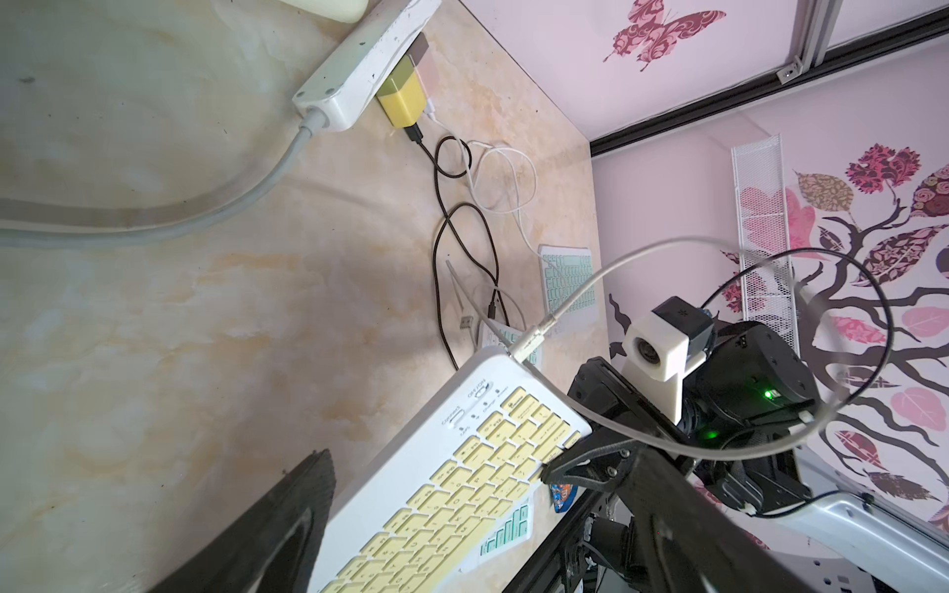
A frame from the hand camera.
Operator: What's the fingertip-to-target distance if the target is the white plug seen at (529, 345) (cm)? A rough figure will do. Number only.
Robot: 7
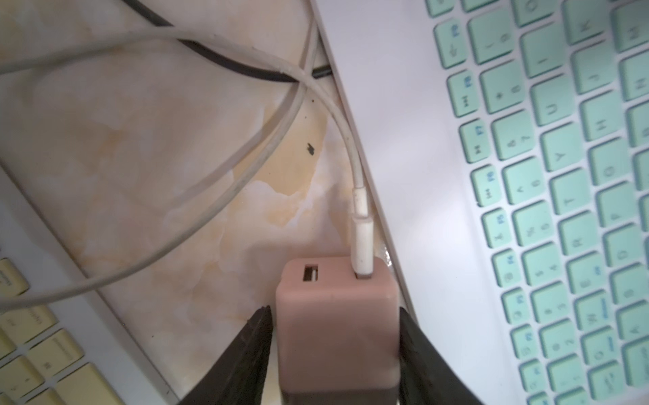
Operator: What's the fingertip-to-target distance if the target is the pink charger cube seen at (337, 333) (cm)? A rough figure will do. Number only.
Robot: 3
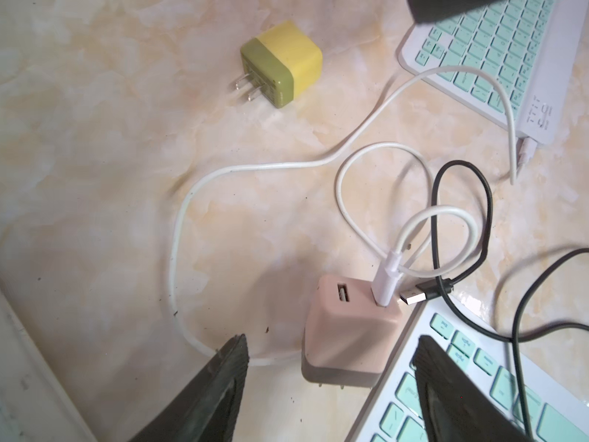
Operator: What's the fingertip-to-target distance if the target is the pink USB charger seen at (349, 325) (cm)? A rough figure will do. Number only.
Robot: 2
